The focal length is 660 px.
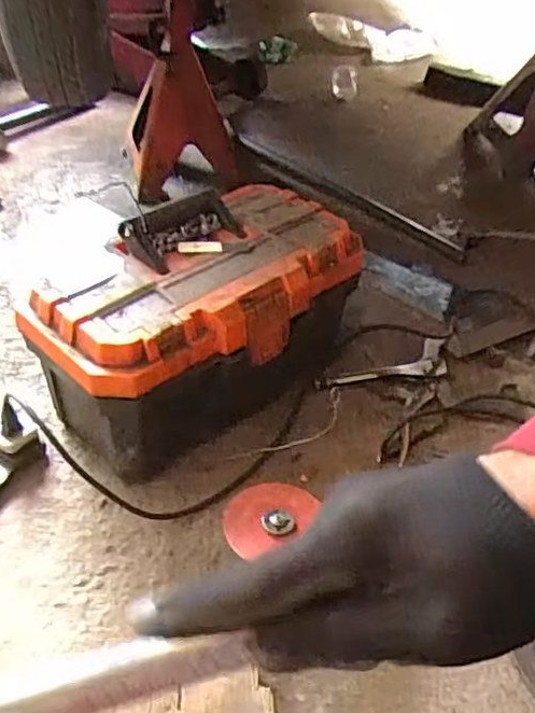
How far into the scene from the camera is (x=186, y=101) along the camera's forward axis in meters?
1.250

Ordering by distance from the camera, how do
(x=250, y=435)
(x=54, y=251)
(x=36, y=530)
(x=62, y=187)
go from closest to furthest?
(x=36, y=530), (x=250, y=435), (x=54, y=251), (x=62, y=187)

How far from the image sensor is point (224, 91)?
163.7 cm

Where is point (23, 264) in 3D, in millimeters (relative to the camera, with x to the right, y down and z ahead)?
(-410, -154, 1106)

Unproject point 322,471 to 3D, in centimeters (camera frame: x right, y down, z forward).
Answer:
(6.5, 13.6, 78.0)

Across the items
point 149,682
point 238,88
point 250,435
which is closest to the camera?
point 149,682

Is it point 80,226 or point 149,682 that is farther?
point 80,226

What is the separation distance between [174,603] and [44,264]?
0.979 meters

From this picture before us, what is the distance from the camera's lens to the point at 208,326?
66.1 cm

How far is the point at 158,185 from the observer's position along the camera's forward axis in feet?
4.202

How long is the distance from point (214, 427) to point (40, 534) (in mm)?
244

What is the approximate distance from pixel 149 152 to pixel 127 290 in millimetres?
658

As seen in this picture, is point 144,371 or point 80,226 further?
point 80,226

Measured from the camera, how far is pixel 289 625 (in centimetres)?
24.6

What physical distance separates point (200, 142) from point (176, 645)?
1202mm

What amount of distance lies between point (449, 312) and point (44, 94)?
732 mm

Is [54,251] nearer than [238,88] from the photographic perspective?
Yes

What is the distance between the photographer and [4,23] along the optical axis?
3.144ft

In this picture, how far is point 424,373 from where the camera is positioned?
89.6 cm

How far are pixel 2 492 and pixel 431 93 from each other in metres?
1.532

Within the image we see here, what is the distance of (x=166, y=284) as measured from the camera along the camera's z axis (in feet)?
2.264

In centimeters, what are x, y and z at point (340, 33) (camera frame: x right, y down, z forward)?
(22.0, -97.4, 207.2)

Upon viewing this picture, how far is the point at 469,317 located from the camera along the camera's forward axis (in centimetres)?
104.7
